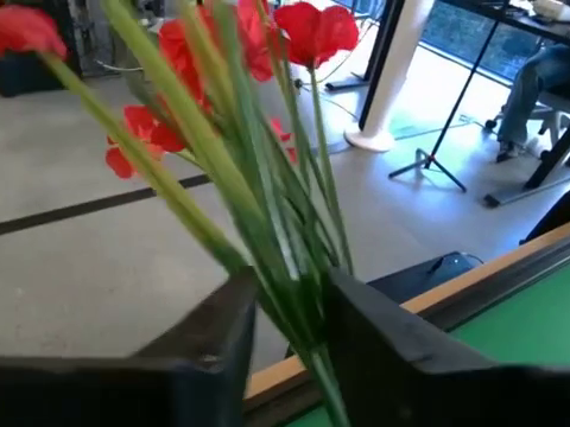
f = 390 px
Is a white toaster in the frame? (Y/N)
N
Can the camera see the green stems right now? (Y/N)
Y
